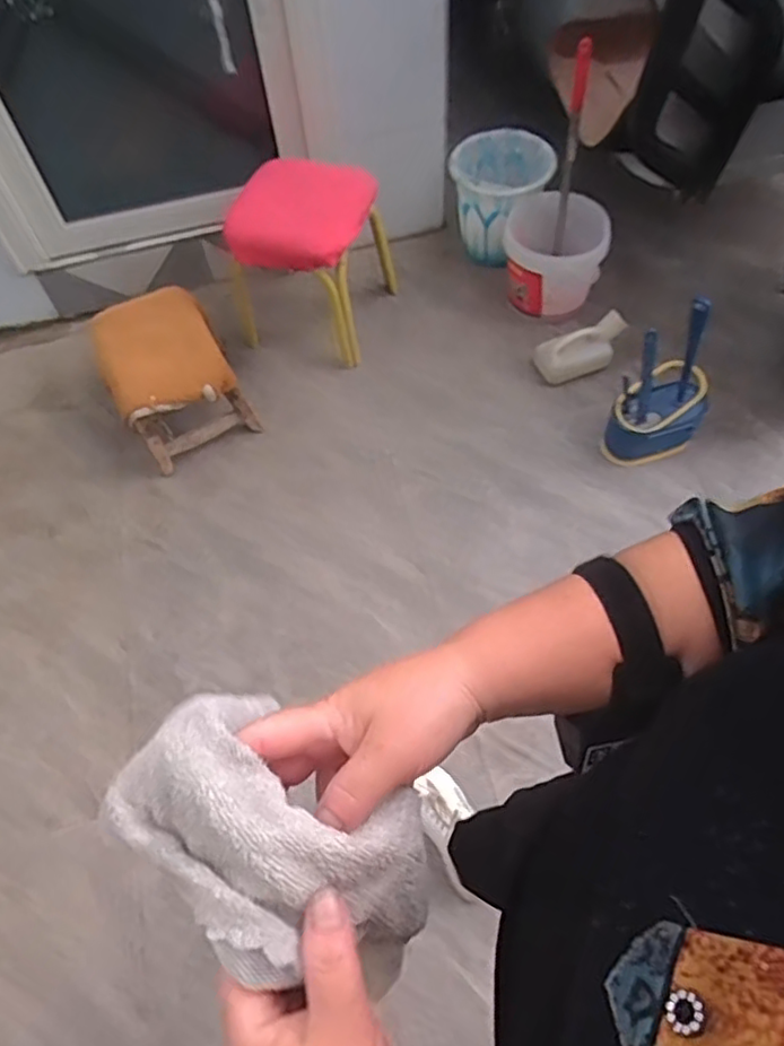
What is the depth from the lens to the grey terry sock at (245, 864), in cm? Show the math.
Edges: (110, 785), (400, 975)
Real size parallel to the image plane ≈ 16.2 cm
Apparent size = √((400 - 110)² + (975 - 785)²) = 347 px
Focal length ≈ 700 px
Depth = focal length · real size / apparent size = 700 · 16.2 / 347 = 32.7 cm
